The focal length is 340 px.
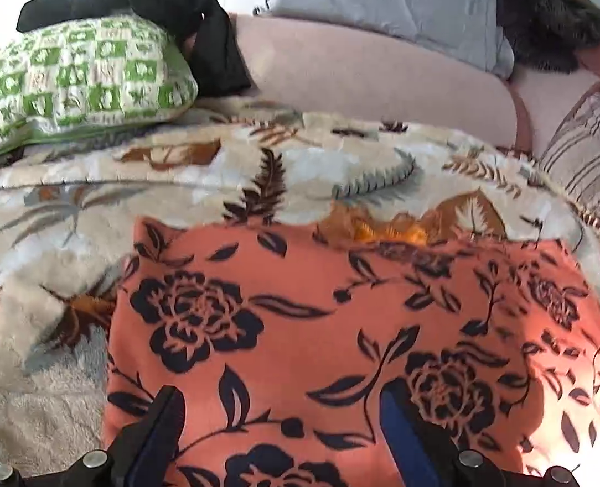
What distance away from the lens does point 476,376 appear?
17.9 cm

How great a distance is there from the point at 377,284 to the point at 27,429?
0.787 feet

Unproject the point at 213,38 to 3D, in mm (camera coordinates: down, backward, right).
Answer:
(-362, -498, -139)

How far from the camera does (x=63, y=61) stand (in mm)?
327

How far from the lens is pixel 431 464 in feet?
0.21

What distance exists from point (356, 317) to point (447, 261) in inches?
4.62

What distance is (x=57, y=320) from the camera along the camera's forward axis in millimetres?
192

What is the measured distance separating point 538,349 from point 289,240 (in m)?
0.22

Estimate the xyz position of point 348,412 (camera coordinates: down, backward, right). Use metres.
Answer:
(0.085, -0.157, 0.026)

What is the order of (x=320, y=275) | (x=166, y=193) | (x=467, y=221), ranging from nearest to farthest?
(x=320, y=275) < (x=166, y=193) < (x=467, y=221)

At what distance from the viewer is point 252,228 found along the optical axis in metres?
0.26

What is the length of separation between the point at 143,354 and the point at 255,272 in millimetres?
92

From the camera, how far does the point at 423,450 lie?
7.0 centimetres

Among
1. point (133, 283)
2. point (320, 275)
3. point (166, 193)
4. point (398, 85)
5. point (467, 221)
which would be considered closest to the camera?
point (133, 283)

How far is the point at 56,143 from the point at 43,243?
0.775ft

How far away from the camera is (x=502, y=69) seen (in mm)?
710

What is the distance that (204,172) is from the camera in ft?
1.18

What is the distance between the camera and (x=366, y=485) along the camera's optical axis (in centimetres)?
12.8

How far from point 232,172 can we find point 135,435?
336mm

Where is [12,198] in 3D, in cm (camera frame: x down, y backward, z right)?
(-7.5, -30.8, -35.0)

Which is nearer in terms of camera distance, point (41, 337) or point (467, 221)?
point (41, 337)

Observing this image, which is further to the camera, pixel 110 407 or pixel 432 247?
pixel 432 247
